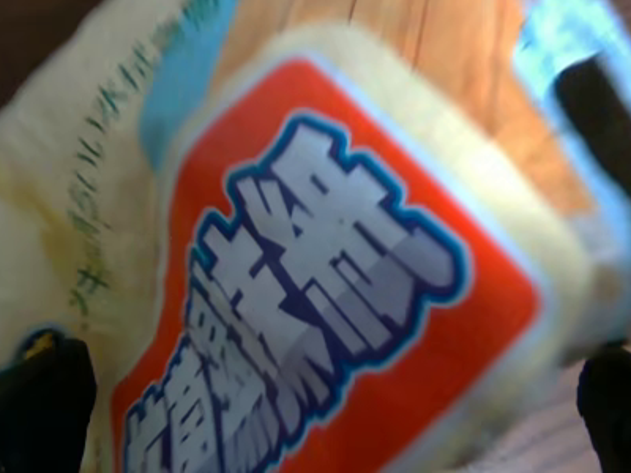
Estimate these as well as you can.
Is the fingertip distance to the pale yellow packet at (346, 219) shorter than 3 centimetres? Answer yes or no. Answer: no
